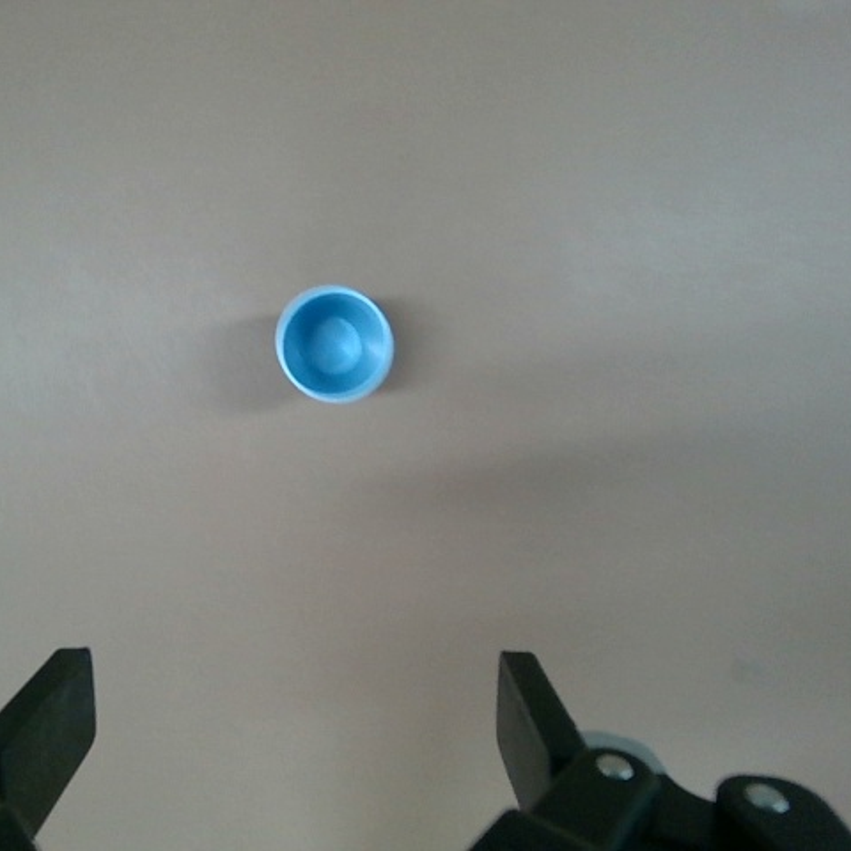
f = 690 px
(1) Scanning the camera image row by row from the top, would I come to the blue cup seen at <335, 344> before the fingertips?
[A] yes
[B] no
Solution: [A]
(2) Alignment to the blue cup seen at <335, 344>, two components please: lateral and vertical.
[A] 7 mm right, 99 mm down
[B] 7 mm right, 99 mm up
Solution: [B]
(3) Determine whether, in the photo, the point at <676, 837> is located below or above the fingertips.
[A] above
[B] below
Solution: [B]
